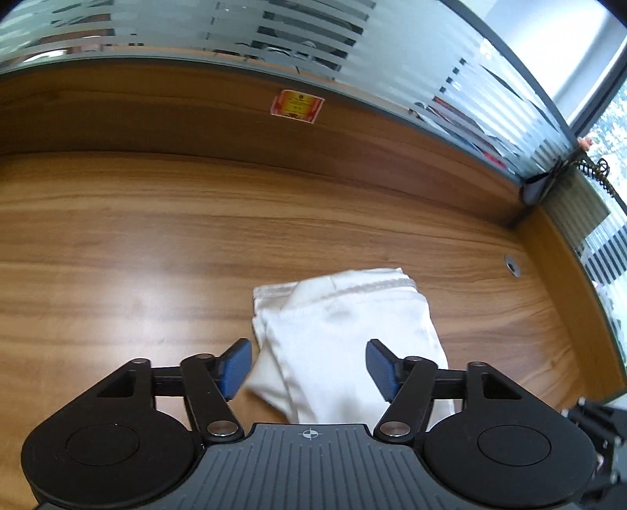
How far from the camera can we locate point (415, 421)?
0.061 meters

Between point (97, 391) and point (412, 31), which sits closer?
point (97, 391)

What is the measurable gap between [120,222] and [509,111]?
651mm

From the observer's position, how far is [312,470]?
0.047m

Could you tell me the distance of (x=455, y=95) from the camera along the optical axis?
1.253 feet

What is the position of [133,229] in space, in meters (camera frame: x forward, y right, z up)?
(0.270, -0.190, 0.046)

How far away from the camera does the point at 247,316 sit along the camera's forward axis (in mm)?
273

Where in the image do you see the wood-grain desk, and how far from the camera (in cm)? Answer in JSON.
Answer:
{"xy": [136, 243], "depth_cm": 26.4}

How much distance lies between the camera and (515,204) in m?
0.608

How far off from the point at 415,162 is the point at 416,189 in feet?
0.229

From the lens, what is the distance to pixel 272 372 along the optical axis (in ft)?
0.714

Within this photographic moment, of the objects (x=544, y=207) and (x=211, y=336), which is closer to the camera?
(x=211, y=336)

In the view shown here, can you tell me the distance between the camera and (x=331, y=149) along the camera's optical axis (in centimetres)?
43.2

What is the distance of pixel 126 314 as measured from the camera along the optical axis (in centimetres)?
22.2

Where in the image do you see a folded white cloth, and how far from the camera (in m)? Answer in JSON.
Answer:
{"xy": [345, 334], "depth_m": 0.241}

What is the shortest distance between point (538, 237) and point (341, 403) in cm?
74.3

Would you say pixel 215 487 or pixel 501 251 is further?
pixel 501 251

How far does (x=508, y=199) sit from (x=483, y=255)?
19.1 centimetres

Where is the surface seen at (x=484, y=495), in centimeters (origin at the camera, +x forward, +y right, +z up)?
(3.6, 3.3, -4.2)
